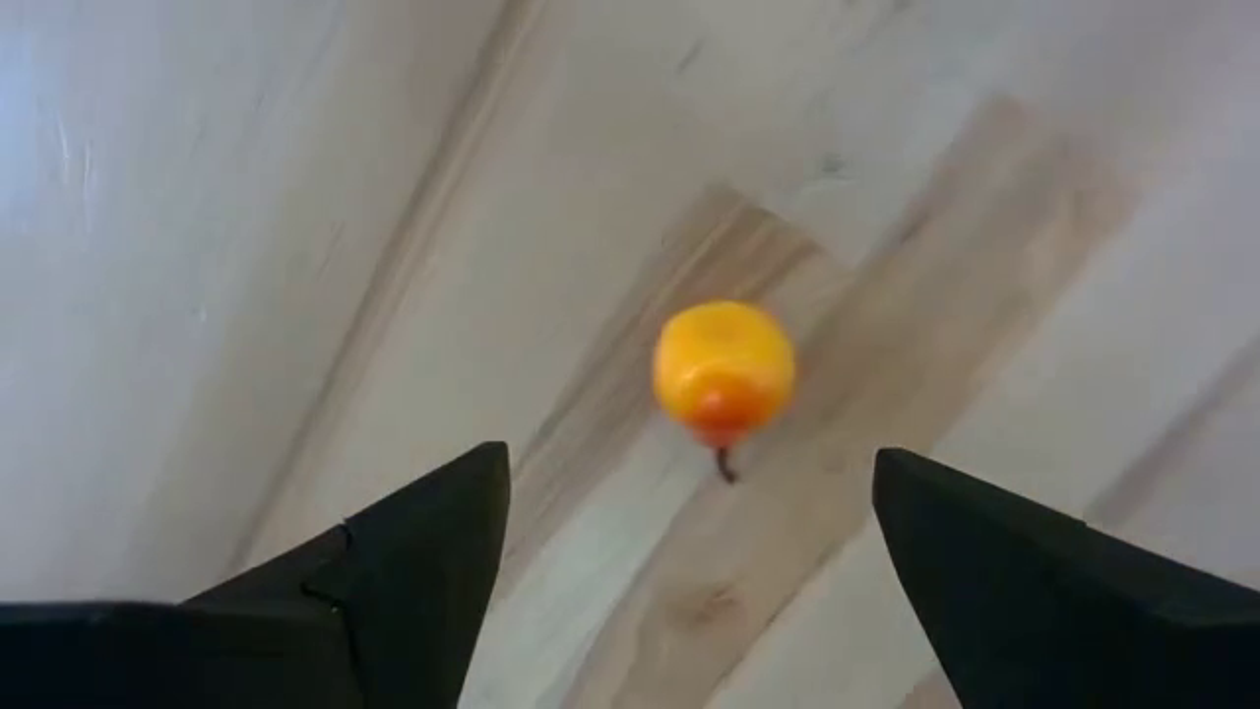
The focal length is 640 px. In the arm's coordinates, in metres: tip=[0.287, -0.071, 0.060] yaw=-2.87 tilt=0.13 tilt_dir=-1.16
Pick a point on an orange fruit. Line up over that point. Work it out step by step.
Orange fruit: pixel (725, 371)
Where the gripper would land: (687, 431)
Gap right in the picture ≈ 0.008 m
Gap up in the picture ≈ 0.012 m
Picture right, in the arm's axes = (cos(yaw), sin(yaw)) = (cos(-2.87), sin(-2.87)) = (-0.963, -0.268)
Picture up, in the arm's axes = (-sin(yaw), cos(yaw)) = (0.268, -0.963)
Move = gap right × picture right + gap up × picture up = 0.008 × (-0.963, -0.268) + 0.012 × (0.268, -0.963) = (-0.004, -0.014) m
Goal = tip + move = (0.287, -0.071) + (-0.004, -0.014) = (0.283, -0.085) m
Distance to move = √((-0.004)² + (-0.014)²) = 0.015 m
Lined up before moving (within 0.02 m)? 0.015 < 0.02, so yes
